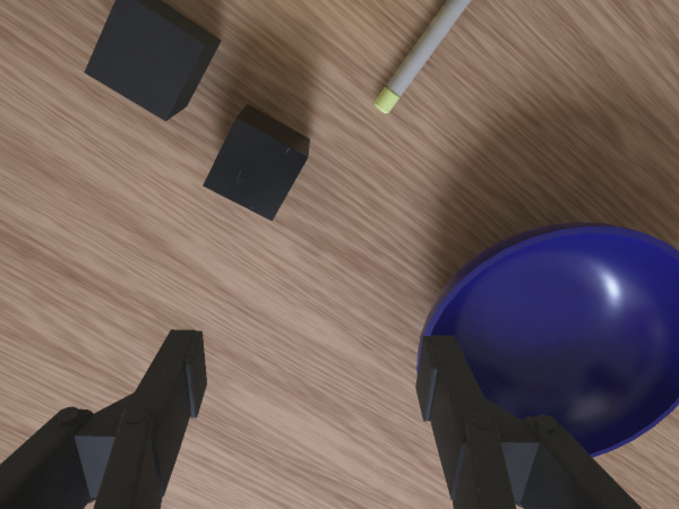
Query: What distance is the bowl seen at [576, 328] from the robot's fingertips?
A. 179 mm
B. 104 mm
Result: A.
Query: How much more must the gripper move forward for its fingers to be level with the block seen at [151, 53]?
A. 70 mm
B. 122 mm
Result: A.
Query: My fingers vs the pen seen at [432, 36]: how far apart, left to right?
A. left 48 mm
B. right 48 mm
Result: B.
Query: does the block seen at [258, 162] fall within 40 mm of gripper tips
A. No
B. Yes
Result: A.
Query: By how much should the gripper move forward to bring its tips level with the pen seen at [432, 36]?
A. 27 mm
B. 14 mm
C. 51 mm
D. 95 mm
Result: D.
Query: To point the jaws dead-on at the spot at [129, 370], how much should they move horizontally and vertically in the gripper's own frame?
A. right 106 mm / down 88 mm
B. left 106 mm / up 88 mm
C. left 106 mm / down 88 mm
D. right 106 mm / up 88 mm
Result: C.
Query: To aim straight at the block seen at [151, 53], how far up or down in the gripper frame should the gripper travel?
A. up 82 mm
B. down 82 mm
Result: A.
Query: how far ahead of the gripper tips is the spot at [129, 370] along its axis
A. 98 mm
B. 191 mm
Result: A.
